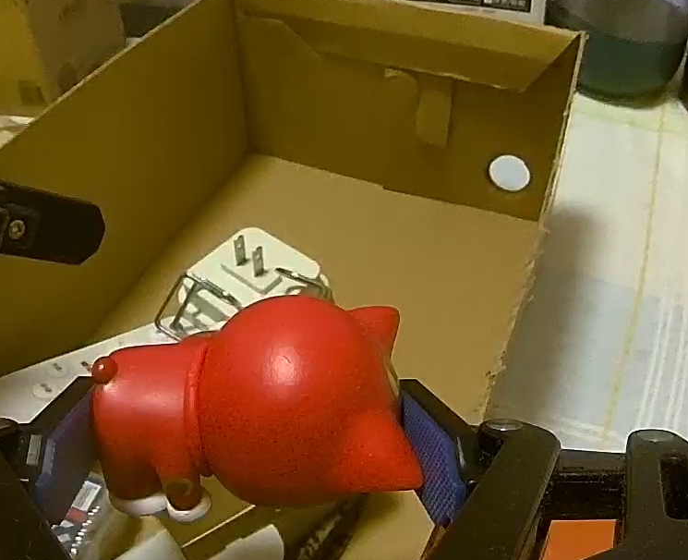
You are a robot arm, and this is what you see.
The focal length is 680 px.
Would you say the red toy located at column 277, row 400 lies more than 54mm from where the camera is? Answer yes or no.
Yes
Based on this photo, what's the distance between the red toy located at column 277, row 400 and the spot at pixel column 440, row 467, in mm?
About 29mm.
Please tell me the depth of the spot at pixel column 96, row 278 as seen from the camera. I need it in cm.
Depth: 34.9cm.
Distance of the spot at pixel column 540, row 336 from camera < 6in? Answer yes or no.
No
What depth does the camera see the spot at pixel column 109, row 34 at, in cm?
About 121.1cm from the camera.
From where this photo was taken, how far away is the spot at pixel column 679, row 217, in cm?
Looks like 42.1cm.
